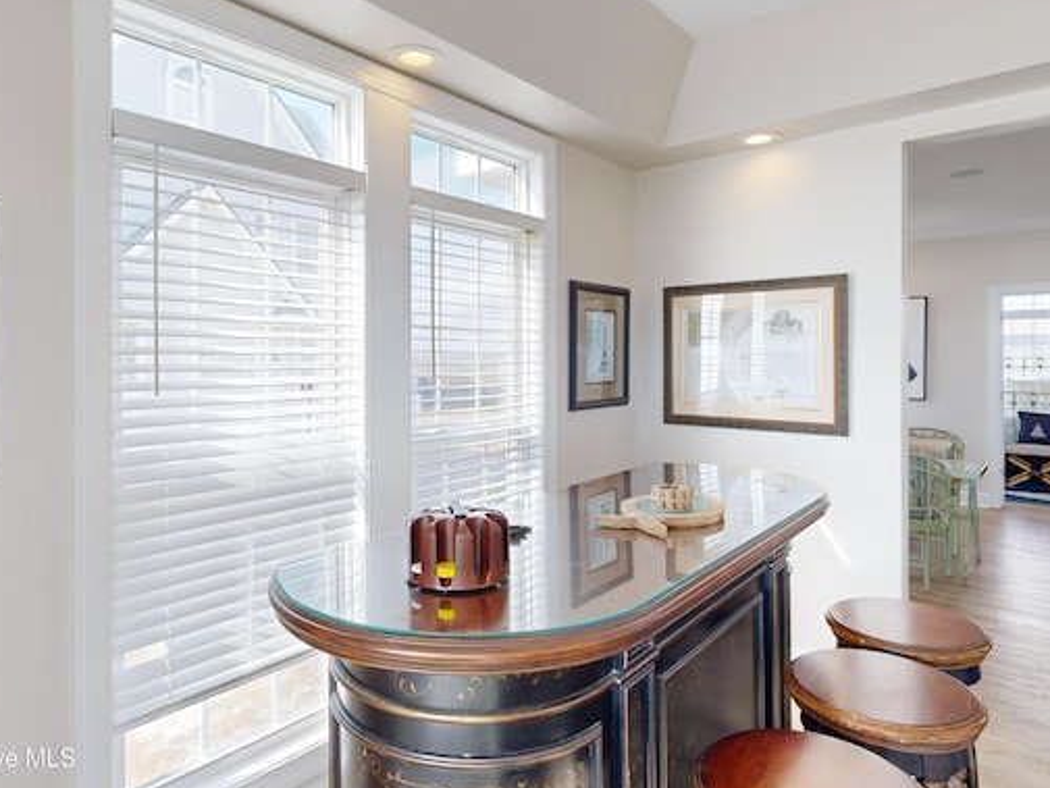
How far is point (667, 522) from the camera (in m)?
1.818
